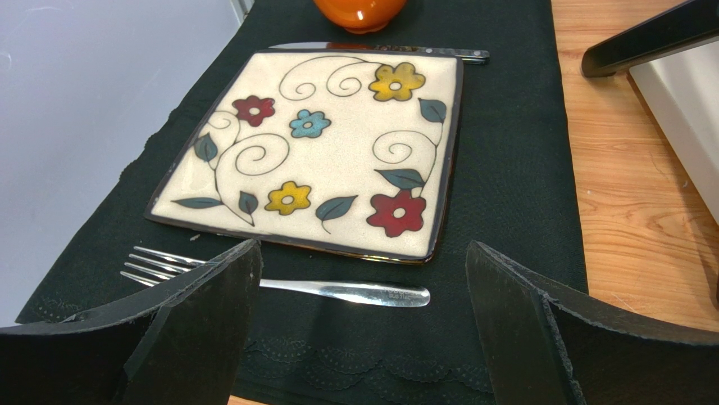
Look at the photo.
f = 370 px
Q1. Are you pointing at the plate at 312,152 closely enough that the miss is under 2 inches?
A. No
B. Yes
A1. A.

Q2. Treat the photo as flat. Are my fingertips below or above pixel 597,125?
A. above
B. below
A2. B.

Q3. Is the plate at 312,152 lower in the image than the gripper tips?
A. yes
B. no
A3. B.

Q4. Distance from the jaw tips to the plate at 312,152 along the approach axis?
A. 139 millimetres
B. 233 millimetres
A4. A.

